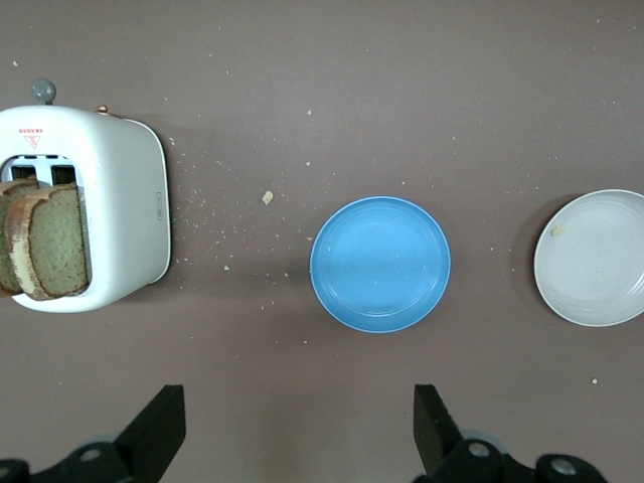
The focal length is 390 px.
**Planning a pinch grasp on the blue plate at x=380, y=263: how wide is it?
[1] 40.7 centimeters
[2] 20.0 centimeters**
2

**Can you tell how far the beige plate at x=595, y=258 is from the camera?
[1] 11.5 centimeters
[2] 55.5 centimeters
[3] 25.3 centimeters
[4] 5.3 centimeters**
2

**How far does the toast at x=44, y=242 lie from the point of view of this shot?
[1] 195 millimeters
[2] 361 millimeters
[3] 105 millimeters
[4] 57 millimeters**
2

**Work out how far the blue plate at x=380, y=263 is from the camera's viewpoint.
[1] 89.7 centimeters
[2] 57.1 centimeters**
2

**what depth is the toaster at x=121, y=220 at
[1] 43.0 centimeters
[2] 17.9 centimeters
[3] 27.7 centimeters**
1

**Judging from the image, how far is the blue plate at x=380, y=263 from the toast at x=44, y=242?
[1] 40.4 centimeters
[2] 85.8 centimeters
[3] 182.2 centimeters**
1

